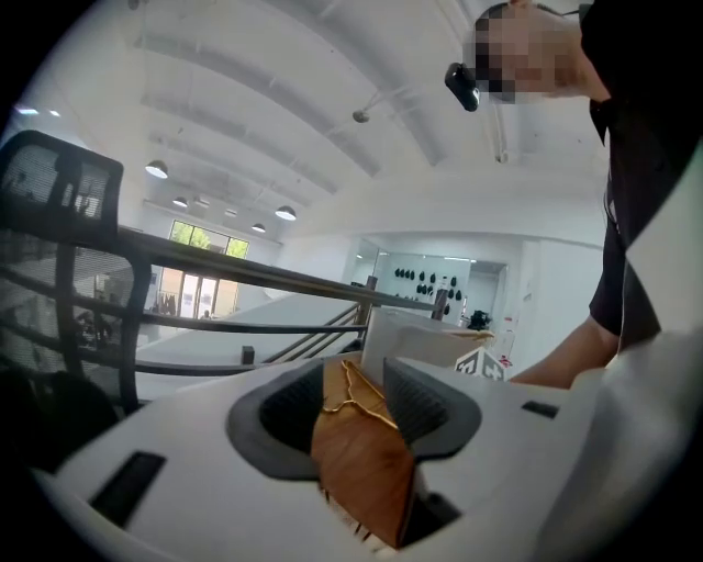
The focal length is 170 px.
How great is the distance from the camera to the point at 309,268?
201.29 inches

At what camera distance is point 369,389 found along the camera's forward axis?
44.1cm

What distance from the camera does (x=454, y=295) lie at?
3.72 meters

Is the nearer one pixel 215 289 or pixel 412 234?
pixel 412 234

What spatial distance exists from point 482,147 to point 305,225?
5.19m

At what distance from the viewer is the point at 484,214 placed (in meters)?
1.89

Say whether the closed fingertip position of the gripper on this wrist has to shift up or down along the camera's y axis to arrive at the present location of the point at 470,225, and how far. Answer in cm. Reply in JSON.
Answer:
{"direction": "up", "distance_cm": 82.4}

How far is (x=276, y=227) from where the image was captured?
6920 mm

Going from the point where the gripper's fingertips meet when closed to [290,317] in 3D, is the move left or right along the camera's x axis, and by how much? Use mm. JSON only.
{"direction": "left", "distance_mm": 834}

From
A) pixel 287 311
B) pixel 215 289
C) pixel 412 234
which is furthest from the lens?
pixel 215 289

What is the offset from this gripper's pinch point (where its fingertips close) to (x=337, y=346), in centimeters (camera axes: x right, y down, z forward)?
(-25.9, 116.0, 271.9)

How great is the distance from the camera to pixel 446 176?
237.3 cm

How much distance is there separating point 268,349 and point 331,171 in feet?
13.53

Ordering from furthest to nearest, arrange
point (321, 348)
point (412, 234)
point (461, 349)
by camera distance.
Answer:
point (412, 234)
point (321, 348)
point (461, 349)

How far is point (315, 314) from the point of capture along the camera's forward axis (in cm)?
242.9

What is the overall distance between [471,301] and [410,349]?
651.5 centimetres

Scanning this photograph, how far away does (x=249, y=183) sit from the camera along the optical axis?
4395 millimetres

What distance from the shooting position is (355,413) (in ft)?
1.08

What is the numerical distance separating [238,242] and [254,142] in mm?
4481

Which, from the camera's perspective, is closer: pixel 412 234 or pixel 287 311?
pixel 287 311

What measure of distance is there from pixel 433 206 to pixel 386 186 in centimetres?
130.1

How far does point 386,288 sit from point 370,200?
2.69m

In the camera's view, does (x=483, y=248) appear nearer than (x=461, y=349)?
No

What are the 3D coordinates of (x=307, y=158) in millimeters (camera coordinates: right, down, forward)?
(-1071, -2884, 3377)

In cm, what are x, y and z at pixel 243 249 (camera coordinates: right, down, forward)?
(-462.9, -124.3, 627.3)

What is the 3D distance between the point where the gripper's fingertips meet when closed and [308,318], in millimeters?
2366

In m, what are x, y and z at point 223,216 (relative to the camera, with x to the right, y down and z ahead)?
(-4.603, -2.231, 4.860)
